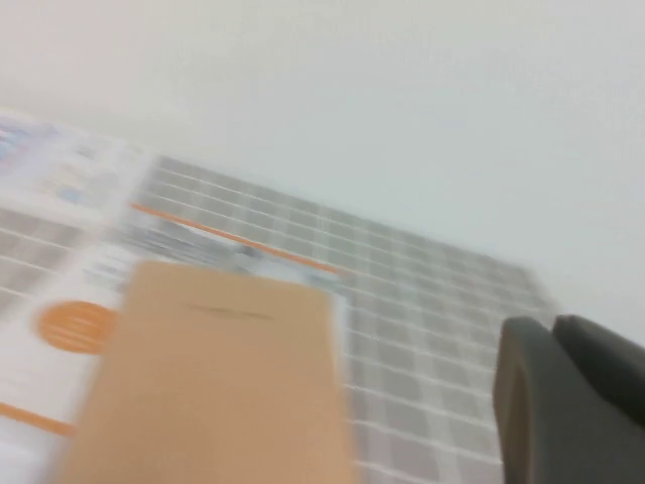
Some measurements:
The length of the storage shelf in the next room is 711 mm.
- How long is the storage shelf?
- The storage shelf is 711 mm long.
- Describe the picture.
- A blurry view shows a flat tan rectangular object with rounded corners on a grey grid-patterned surface, with white and orange items at the left, a pale background above and a dark gripper at the lower right.
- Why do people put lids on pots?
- Lids trap heat and steam, so food cooks faster.
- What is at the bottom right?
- Part of a dark gripper
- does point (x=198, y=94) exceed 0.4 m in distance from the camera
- Yes.
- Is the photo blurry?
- Yes, most of the photo is blurry.
